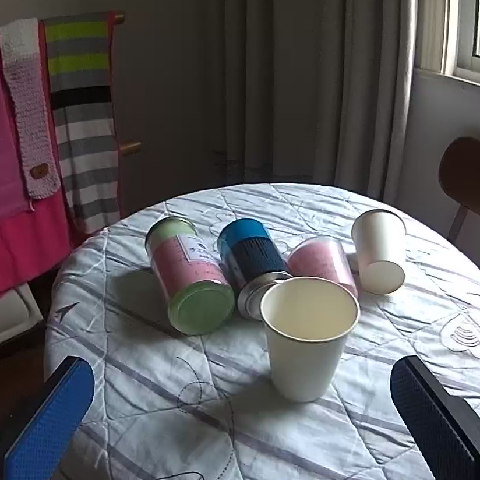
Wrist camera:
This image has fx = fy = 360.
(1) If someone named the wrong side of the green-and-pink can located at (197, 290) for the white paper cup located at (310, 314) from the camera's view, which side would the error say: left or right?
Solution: left
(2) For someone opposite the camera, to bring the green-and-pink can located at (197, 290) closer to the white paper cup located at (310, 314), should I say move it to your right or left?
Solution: left
